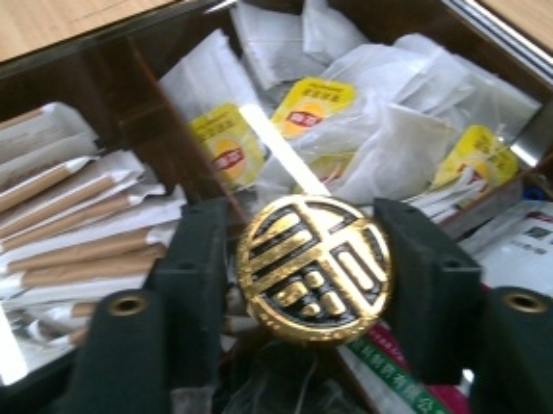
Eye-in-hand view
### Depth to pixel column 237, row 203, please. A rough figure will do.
14 cm

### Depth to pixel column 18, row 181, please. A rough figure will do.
15 cm

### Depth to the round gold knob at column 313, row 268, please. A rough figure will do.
9 cm

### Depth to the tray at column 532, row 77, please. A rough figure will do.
16 cm

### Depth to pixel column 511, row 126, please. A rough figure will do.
17 cm

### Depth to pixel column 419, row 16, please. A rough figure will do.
19 cm

